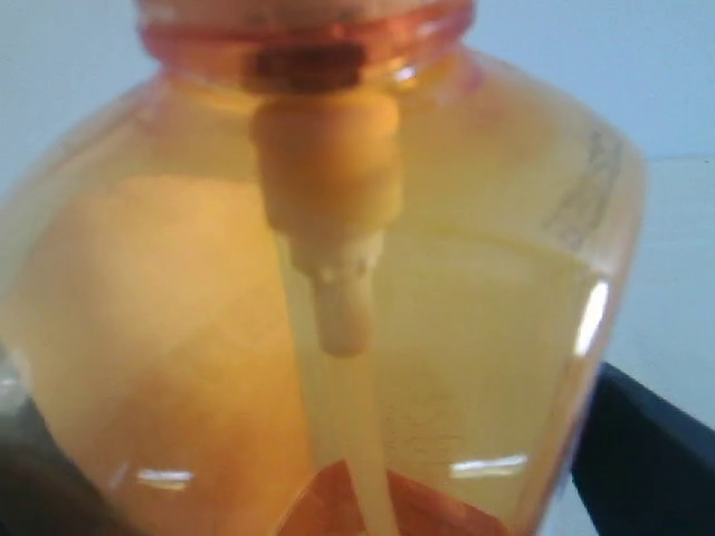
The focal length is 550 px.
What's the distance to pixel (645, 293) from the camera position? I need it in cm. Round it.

It's roughly 33 centimeters from the lens.

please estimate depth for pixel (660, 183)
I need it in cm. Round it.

Somewhere near 44 centimeters.

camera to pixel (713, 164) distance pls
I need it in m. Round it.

0.46 meters, roughly.

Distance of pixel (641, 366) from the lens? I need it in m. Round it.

Pixel (641, 366) sits about 0.28 meters away.

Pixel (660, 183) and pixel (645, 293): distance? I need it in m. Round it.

Around 0.15 meters.

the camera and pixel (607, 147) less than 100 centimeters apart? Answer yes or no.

yes

